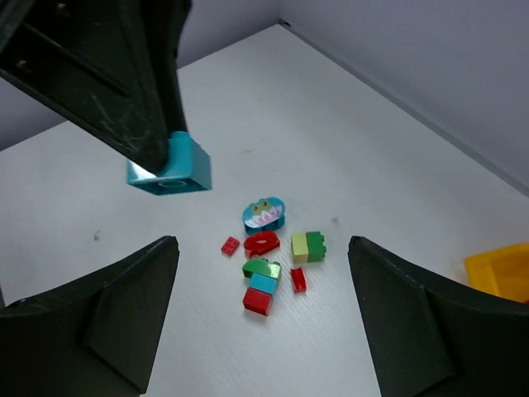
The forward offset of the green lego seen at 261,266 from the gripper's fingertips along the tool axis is 4.8 in.
